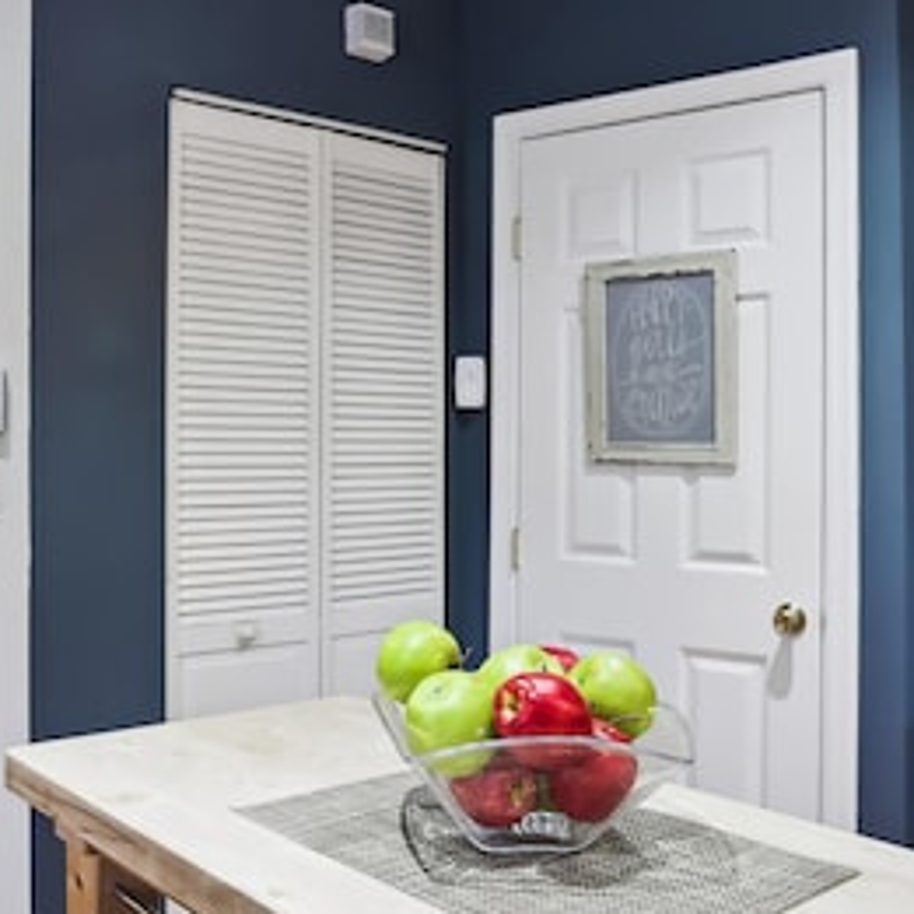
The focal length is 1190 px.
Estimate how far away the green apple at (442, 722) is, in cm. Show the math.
Edges: (448, 669), (448, 776)
Actual span: about 9.9 cm
Span in the image = 776 - 669 = 107 px
Depth = focal length * actual span / span in the image = 1190 * 9.9 / 107 = 110.1 cm
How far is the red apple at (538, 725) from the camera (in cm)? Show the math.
Edges: (493, 721), (595, 721)
Actual span: about 9.2 cm
Span in the image = 595 - 493 = 102 px
Depth = focal length * actual span / span in the image = 1190 * 9.2 / 102 = 107.3 cm
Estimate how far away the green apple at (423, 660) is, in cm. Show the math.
Edges: (377, 682), (453, 635)
Actual span: about 9.4 cm
Span in the image = sqrt((453 - 377)^2 + (682 - 635)^2) = 89 px
Depth = focal length * actual span / span in the image = 1190 * 9.4 / 89 = 125.7 cm
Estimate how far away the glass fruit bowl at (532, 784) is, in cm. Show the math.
Edges: (380, 722), (692, 738)
Actual span: about 28.5 cm
Span in the image = sqrt((692 - 380)^2 + (738 - 722)^2) = 312 px
Depth = focal length * actual span / span in the image = 1190 * 28.5 / 312 = 108.7 cm
